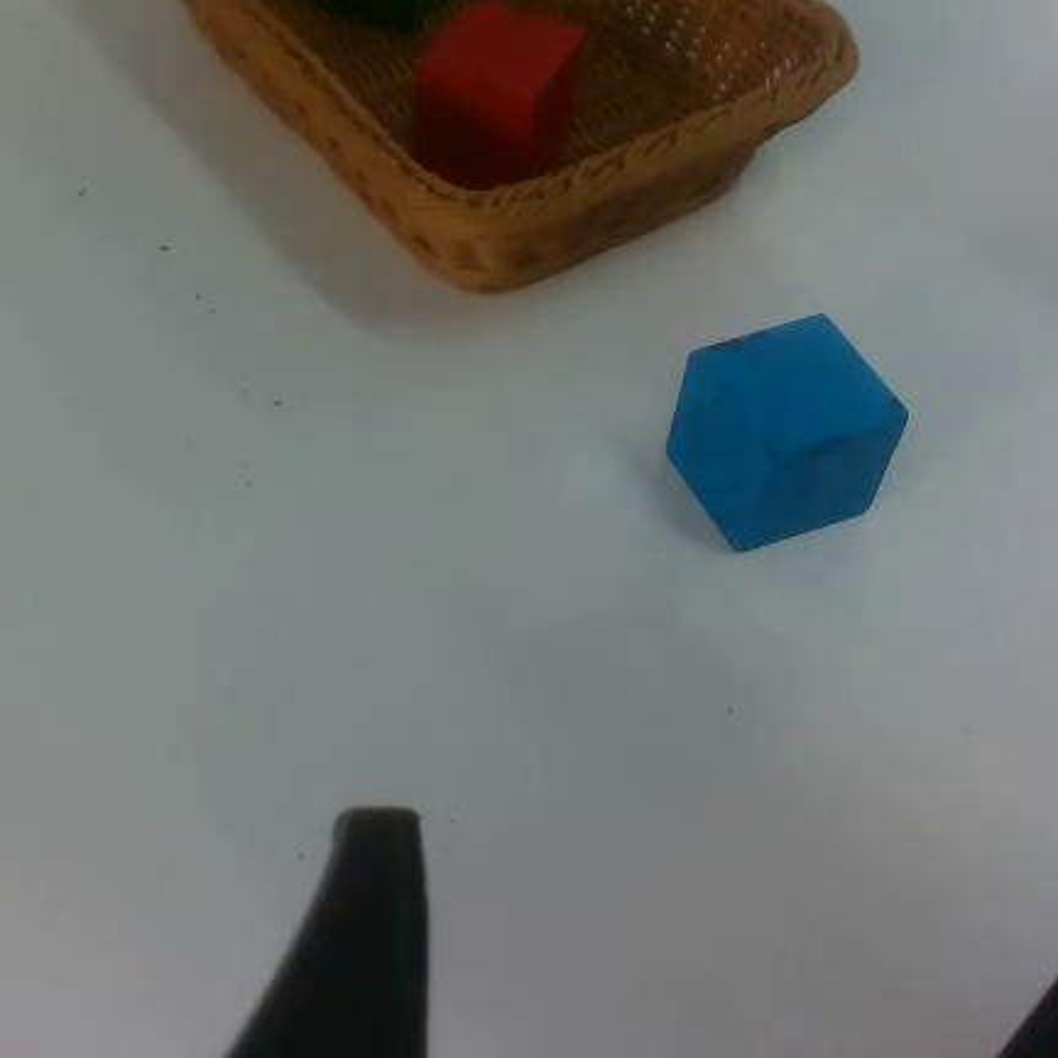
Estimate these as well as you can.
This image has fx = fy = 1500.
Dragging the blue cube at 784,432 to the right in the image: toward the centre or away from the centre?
away from the centre

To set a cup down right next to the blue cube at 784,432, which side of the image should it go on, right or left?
right

